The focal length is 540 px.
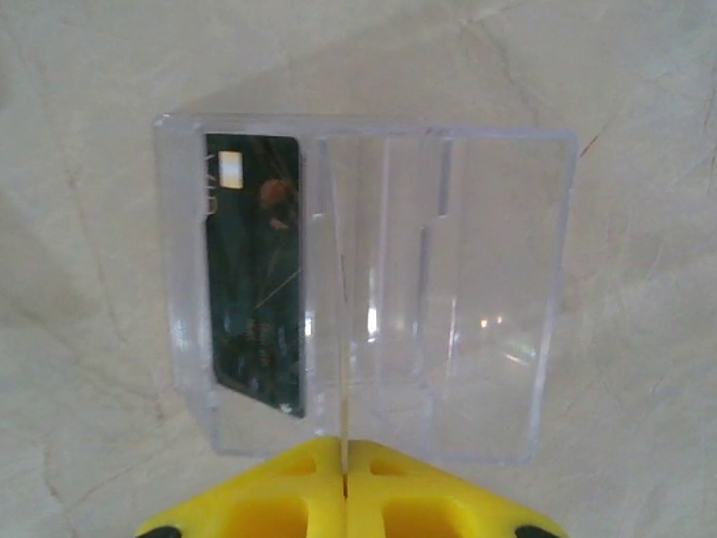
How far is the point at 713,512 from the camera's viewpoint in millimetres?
289

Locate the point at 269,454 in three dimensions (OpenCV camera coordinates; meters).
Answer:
(-0.038, 0.078, 0.223)

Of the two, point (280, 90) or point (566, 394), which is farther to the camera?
point (566, 394)

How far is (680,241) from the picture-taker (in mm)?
235

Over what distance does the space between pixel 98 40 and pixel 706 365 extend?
29.1cm

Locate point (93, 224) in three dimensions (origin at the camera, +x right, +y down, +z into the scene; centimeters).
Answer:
(-9.3, -1.6, 18.4)

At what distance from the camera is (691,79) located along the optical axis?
0.214m

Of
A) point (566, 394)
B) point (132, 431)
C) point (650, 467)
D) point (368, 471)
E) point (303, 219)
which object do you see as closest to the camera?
point (368, 471)

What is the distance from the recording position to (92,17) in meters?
0.166

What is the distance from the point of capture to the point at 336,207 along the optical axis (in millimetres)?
199

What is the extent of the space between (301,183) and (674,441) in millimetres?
234

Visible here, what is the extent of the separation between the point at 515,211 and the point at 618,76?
0.208ft

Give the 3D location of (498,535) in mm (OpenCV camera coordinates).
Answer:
(16, 31, 61)

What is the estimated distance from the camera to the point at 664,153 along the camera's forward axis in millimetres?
222

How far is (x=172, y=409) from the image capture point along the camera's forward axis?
0.210m

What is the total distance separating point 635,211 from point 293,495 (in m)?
0.206

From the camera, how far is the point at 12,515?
8.25 inches

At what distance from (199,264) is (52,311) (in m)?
0.056

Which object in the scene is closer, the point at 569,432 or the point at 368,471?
the point at 368,471

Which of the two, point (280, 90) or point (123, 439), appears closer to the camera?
point (280, 90)

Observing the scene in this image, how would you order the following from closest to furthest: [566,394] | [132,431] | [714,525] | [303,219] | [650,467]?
[303,219] → [132,431] → [566,394] → [650,467] → [714,525]

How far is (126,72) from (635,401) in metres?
0.257

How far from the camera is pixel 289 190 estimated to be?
6.17 inches
